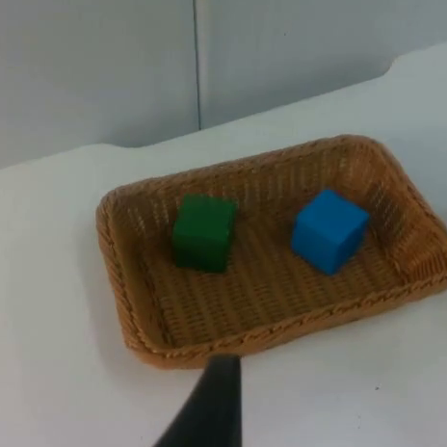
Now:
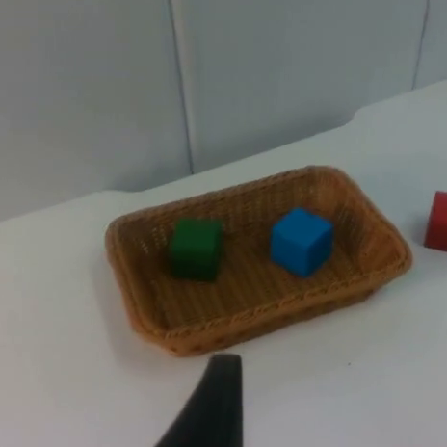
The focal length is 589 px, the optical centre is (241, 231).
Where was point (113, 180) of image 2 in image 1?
[107, 132]
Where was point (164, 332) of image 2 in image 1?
[164, 351]
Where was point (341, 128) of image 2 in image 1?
[376, 81]
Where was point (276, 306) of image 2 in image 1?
[299, 322]
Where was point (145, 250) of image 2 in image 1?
[144, 229]
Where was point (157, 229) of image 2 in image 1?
[159, 205]
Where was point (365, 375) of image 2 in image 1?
[396, 401]
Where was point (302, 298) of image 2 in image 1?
[330, 312]
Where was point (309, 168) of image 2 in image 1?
[343, 137]
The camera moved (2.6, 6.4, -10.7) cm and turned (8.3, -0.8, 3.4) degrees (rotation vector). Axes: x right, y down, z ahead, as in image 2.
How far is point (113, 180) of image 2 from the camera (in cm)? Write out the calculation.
In image 1: (107, 132)
Lens distortion: small
With the camera's turn undone = (107, 132) rotated by (-8.3, 0.8, -3.4) degrees = (114, 226)
Shift in y = 226 − 180 = 46 px
Pixels from centre = 226 − 231 = -5 px
Depth = (focal length × move down − pixels from centre × move ahead) / shift = (589 × 6.4 − (-5) × (-10.7)) / 46 = (3769.6 − 53.5) / 46 = 3716.1 / 46 = 80.8 cm
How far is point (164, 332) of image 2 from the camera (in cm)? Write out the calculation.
In image 1: (164, 351)
Lens distortion: small
With the camera's turn undone = (164, 351) rotated by (-8.3, 0.8, -3.4) degrees = (179, 447)
Shift in y = 447 − 332 = 115 px
Pixels from centre = 447 − 231 = 216 px
Depth = (focal length × move down − pixels from centre × move ahead) / shift = (589 × 6.4 − 216 × (-10.7)) / 115 = (3769.6 − (-2311.2)) / 115 = 6080.8 / 115 = 52.9 cm
